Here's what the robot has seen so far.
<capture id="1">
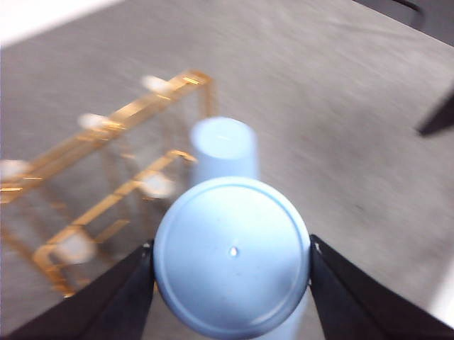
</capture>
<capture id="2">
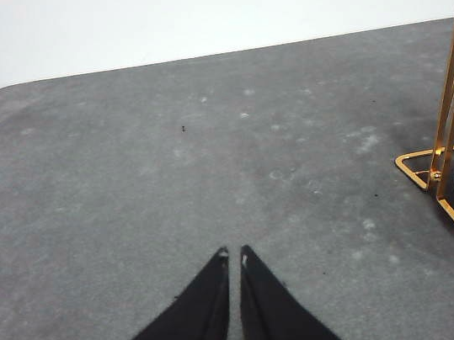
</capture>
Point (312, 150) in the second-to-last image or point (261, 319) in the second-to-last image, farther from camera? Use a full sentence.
Measured from the camera, the farther of point (312, 150) in the second-to-last image and point (261, 319) in the second-to-last image is point (312, 150) in the second-to-last image.

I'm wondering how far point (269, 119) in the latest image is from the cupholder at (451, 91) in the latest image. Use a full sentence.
The distance separating the cupholder at (451, 91) in the latest image and point (269, 119) in the latest image is roughly 22 cm.

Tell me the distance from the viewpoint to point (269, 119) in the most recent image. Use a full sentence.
Point (269, 119) in the most recent image appears at a camera distance of 46 cm.

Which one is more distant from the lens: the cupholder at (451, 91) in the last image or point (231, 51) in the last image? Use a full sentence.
Depth comparison of the cupholder at (451, 91) in the last image and point (231, 51) in the last image: the farther is point (231, 51) in the last image.

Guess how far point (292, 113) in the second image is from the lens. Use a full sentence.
The camera is separated from point (292, 113) in the second image by 46 cm.

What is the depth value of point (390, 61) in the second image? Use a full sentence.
Seen from the camera, point (390, 61) in the second image lies at a depth of 56 cm.

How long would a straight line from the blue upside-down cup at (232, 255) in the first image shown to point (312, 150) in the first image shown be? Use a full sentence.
In the real scene, the blue upside-down cup at (232, 255) in the first image shown and point (312, 150) in the first image shown are separated by 42 cm, point to point.

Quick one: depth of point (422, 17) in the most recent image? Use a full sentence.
The camera sees point (422, 17) in the most recent image at a depth of 69 cm.

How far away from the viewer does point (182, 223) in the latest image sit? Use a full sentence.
Point (182, 223) in the latest image lies at roughly 32 cm from the camera.

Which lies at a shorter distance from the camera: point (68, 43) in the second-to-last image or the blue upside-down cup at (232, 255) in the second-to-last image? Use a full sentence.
Of the two, point (68, 43) in the second-to-last image and the blue upside-down cup at (232, 255) in the second-to-last image, the one nearest the camera is the blue upside-down cup at (232, 255) in the second-to-last image.

